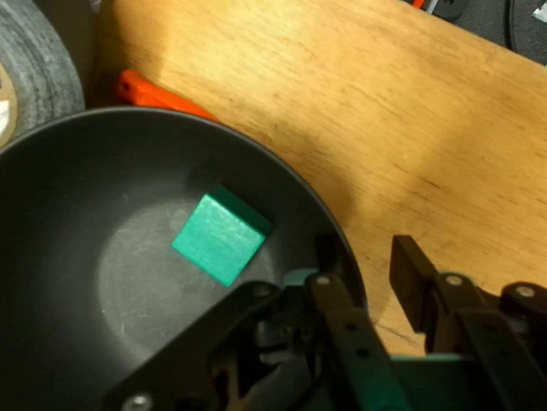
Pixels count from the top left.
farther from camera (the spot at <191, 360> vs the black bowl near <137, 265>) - The black bowl near <137, 265>.
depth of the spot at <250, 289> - 11.9 centimeters.
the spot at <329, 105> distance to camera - 20.0 centimeters.
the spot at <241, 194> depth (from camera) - 19.8 centimeters.
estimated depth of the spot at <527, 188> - 19.3 centimeters.
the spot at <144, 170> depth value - 19.0 centimeters.
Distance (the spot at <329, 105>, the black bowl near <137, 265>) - 12.6 centimeters.
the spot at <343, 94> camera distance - 19.8 centimeters.
